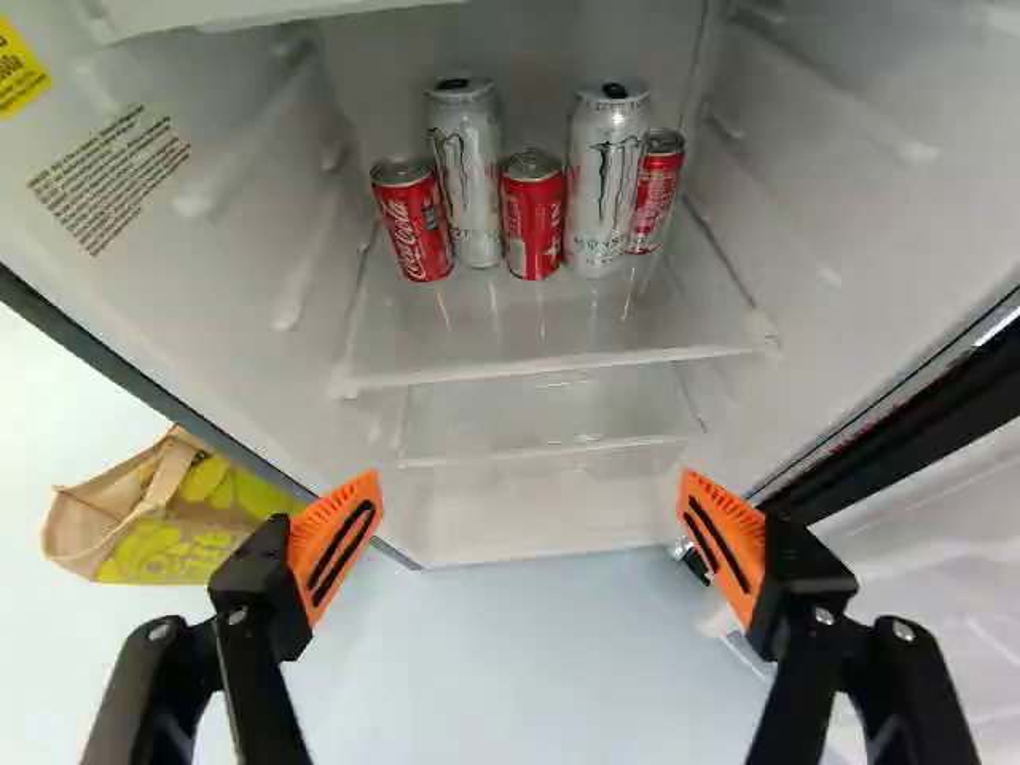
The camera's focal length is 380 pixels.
- Quick check: how far is the tall white can located at (466, 172) from the red can located at (411, 220)? Reply in plain English.
- I get 63 mm.
- Do you know how wide the tall white can located at (466, 172) is? Reply in plain English.
- 53 mm or so.
- Any idea how wide the red can located at (411, 220) is? Reply in plain English.
- I'd put it at 47 mm.
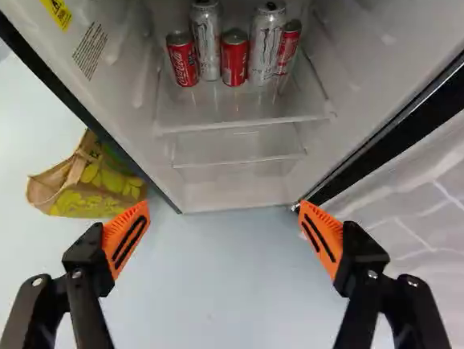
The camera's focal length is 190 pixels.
- Quick check: how far is the cans located at (235, 62) from the shelf located at (238, 109)? Reply in plain English.
- I get 193 mm.
- Do you know how wide the cans located at (235, 62) is? Reply in plain English.
- 54 mm or so.
